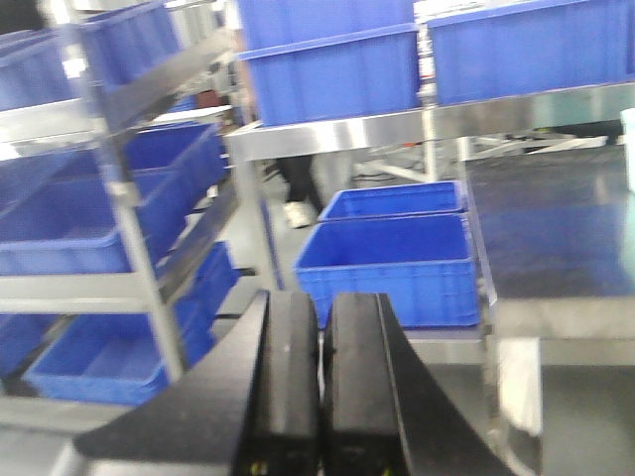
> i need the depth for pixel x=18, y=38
roughly 145.1 cm
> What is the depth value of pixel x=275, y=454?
roughly 7.7 cm
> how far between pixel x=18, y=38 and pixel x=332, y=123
roughly 109.3 cm
